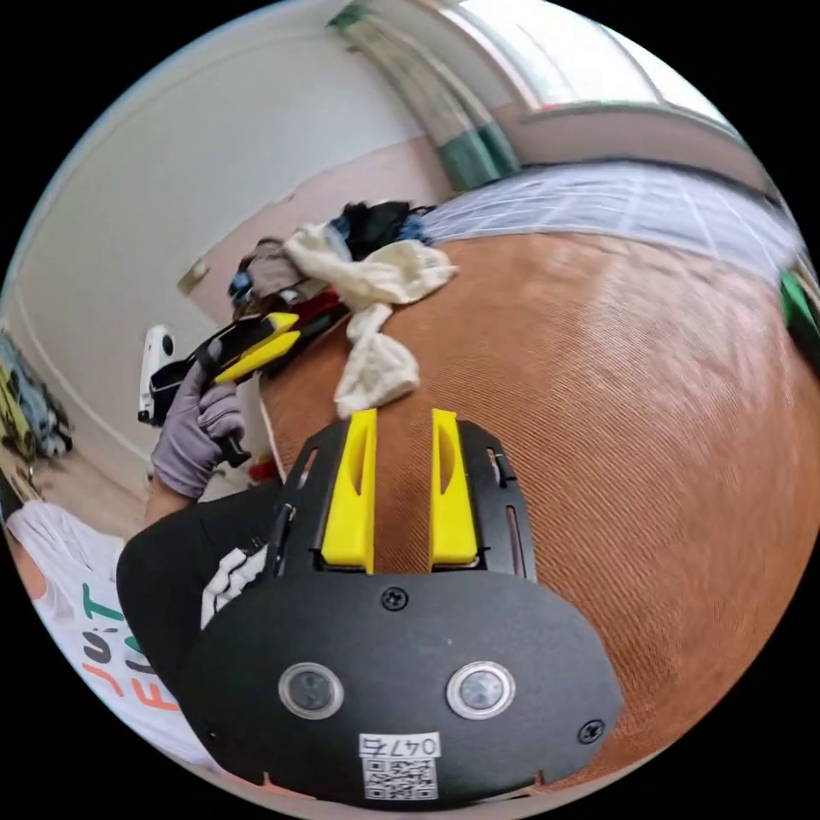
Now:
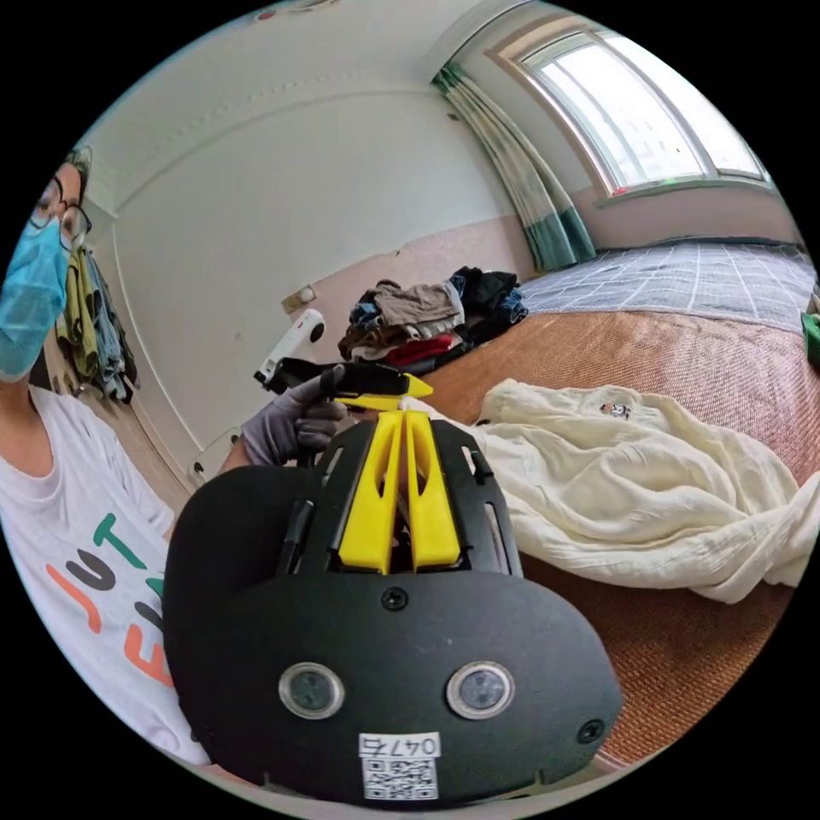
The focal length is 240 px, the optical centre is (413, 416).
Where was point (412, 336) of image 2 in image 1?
[291, 300]
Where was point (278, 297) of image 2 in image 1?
[174, 279]
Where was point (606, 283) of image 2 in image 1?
[526, 199]
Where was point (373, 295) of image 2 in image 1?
[249, 261]
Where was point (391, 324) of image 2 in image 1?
[264, 294]
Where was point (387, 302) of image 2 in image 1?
[260, 269]
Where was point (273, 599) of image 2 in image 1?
on the gripper
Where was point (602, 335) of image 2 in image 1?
[509, 265]
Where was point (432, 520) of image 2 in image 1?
moved
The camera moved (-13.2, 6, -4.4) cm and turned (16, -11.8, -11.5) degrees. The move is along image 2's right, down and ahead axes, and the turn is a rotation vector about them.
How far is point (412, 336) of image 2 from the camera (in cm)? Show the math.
Same point in image 1: (291, 300)
Lens distortion: too large to triangulate
Depth ≈ 65.0 cm
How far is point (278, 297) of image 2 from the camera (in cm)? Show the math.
Same point in image 1: (174, 279)
Lens distortion: too large to triangulate
Depth ≈ 126.9 cm
